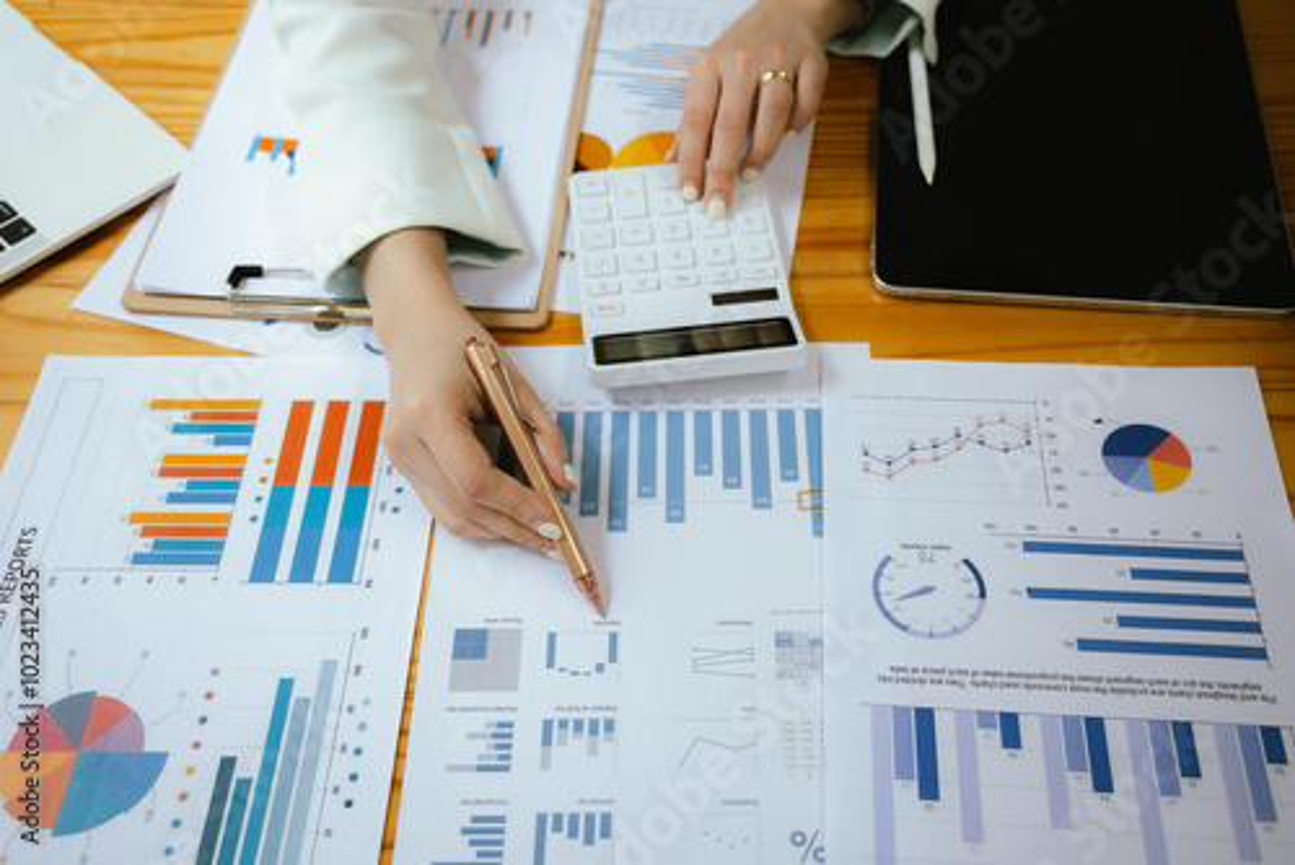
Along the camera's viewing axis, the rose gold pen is 0.489 m out.
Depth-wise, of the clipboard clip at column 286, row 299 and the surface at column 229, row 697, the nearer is the surface at column 229, row 697.
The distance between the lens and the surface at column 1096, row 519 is 0.497 m.
